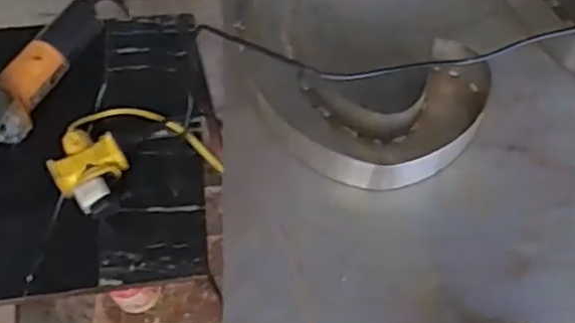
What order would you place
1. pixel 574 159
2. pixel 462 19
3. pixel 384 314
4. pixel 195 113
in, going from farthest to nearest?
pixel 195 113
pixel 462 19
pixel 574 159
pixel 384 314

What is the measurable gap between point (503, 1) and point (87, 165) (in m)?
0.543

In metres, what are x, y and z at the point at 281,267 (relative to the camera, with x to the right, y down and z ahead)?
(-0.004, 0.099, 0.625)

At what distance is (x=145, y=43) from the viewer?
985 mm

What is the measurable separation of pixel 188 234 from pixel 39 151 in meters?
0.226

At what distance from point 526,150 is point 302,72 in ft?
0.828

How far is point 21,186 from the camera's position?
0.868 metres

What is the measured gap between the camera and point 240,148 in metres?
0.677

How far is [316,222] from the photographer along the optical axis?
645mm

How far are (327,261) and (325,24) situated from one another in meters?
0.296

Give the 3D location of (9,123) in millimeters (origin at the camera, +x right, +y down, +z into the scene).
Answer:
(-344, -48, 871)

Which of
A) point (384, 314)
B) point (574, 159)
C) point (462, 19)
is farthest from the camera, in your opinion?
point (462, 19)

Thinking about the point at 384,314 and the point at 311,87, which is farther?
the point at 311,87

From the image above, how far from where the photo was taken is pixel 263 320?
1.979 ft

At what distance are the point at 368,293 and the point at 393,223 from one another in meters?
0.074

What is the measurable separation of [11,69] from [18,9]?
1.073 metres

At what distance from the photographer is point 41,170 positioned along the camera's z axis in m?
0.878

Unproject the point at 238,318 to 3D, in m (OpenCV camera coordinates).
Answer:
(-0.042, 0.140, 0.603)

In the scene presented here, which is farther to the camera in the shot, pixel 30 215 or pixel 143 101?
pixel 143 101

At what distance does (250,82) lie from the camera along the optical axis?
2.306 feet

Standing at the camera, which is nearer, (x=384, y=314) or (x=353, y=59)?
(x=384, y=314)

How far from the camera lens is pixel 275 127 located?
68.7cm

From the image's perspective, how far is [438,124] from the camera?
0.703 m
